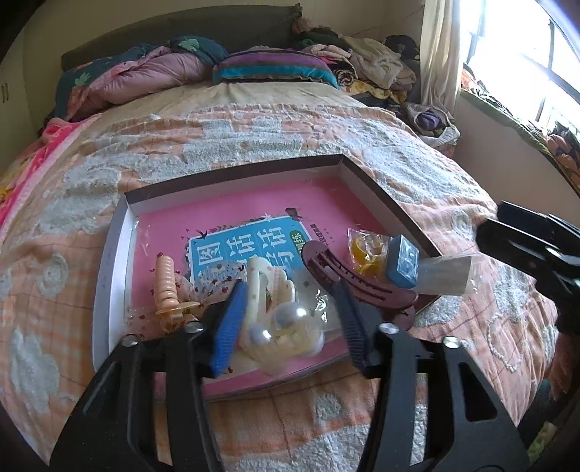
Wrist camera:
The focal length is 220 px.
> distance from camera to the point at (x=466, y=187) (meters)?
~0.352 meters
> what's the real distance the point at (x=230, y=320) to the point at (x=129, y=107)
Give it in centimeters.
~106.6 centimeters
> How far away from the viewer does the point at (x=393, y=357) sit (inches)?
~2.3 inches
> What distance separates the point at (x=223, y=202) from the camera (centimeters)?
~26.1 centimeters
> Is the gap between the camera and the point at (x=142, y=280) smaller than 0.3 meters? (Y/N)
Y
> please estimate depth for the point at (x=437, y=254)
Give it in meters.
~0.182 meters
